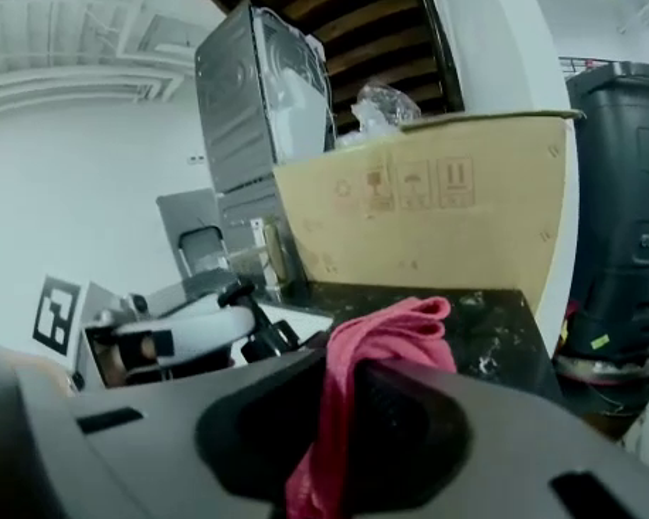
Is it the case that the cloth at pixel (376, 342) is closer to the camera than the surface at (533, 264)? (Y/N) Y
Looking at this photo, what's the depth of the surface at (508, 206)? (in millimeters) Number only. 234
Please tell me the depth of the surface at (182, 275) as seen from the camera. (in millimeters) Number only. 1930
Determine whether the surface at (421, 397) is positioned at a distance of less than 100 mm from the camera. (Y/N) Y
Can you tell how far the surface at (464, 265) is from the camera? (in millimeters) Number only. 309
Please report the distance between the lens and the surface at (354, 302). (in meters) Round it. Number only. 0.38
